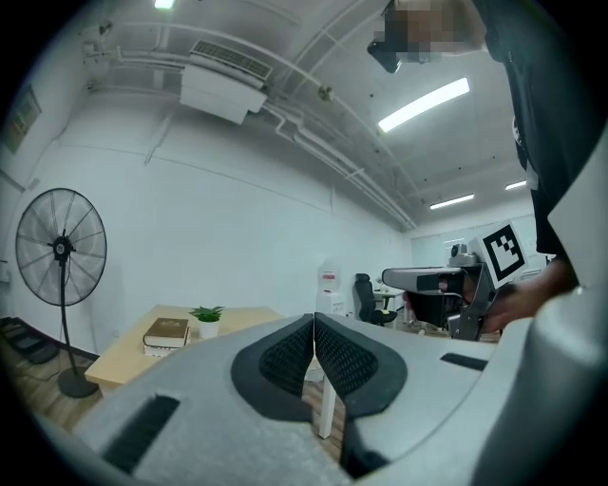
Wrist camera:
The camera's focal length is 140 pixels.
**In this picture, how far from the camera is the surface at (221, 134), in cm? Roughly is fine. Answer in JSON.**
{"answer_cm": 142}

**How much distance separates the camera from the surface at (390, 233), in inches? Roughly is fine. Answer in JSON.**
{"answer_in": 154}

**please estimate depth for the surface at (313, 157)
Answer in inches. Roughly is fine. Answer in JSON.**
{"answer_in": 93}

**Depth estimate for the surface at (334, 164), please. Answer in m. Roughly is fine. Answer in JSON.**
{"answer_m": 2.00}

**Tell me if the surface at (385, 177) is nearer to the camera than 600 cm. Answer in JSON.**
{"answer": true}

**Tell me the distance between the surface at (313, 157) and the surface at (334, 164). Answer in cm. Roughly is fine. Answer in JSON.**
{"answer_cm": 61}

